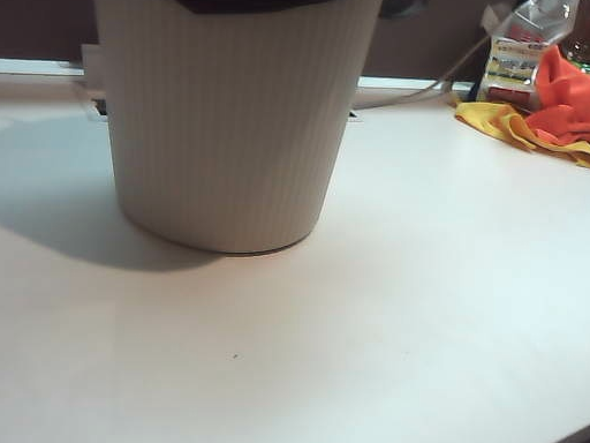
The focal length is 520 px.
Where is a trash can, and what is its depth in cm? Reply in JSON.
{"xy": [231, 84], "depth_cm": 35.1}
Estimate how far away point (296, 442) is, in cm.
30.6
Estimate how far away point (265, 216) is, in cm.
43.1
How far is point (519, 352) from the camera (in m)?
0.419
